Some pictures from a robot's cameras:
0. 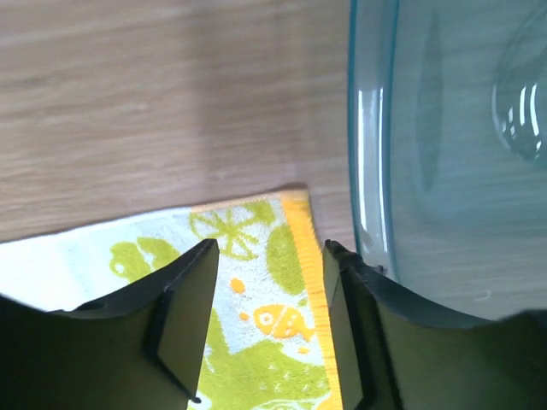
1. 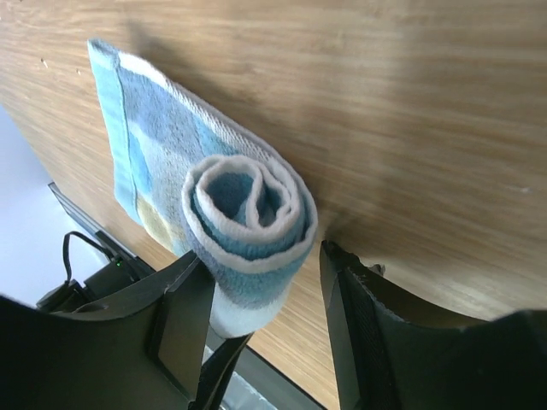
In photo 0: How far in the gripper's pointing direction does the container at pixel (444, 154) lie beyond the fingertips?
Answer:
6.6 cm.
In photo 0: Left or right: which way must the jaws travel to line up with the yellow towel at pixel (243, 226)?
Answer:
Left.
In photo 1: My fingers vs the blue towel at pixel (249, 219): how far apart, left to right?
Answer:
0.6 cm left.
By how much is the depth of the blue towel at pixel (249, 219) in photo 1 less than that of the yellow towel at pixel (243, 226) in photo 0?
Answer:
10.7 cm.
